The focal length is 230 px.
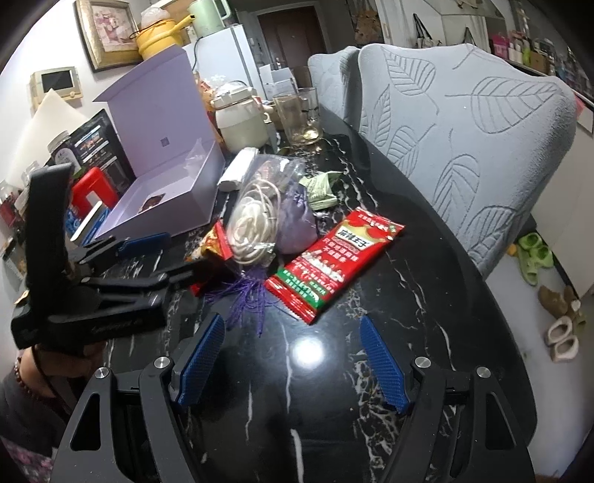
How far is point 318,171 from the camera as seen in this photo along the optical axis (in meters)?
0.331

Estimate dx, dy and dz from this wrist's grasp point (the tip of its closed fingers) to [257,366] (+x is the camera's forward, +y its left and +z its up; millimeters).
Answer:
(31, 28, -51)

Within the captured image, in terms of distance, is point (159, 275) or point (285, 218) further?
point (285, 218)

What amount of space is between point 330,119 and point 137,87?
1.563ft

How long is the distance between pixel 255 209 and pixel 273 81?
2.521 feet

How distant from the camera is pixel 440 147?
0.811ft

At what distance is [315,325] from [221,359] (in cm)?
8.3

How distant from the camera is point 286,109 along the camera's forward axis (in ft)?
1.190

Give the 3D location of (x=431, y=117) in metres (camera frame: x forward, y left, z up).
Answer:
(0.252, -0.209, 0.204)

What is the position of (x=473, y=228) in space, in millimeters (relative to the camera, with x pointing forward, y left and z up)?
(200, -208, 29)

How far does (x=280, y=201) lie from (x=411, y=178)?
0.811ft

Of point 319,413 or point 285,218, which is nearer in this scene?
point 319,413

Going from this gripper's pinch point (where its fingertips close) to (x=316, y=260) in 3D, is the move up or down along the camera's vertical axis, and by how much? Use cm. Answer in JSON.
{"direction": "up", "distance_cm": 3.0}

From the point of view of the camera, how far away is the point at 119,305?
0.103 meters

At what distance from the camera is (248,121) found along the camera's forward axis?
0.394 meters

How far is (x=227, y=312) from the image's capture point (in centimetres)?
20.0

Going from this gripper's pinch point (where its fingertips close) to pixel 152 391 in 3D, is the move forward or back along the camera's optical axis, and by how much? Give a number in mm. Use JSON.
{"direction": "back", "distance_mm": 73}

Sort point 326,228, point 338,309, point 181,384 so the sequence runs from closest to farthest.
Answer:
point 181,384
point 338,309
point 326,228

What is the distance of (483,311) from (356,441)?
0.465 feet

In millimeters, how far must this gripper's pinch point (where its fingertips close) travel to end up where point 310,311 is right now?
49

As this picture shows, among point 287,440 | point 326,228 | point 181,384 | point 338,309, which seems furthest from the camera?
point 326,228

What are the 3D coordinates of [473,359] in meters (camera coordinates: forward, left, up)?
(0.116, -0.134, -0.078)

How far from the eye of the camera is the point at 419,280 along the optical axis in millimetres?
174

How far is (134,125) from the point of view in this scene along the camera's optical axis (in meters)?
0.357

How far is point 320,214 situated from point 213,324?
0.189m

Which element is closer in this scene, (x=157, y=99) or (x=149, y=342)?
(x=149, y=342)

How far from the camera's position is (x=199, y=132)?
1.307ft
